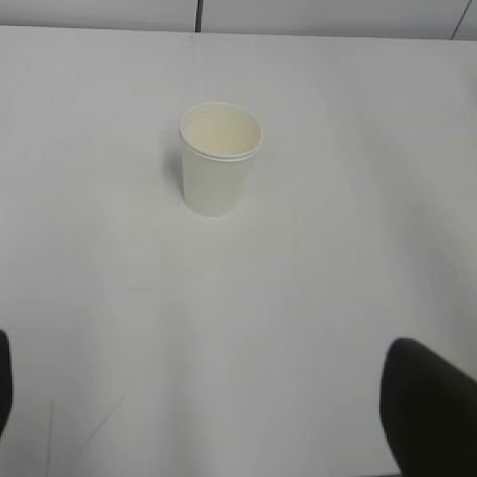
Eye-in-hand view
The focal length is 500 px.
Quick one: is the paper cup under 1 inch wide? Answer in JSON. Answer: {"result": false}
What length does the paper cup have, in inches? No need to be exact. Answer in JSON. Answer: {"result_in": 4}
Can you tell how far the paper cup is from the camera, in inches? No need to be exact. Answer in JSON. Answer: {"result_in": 17}
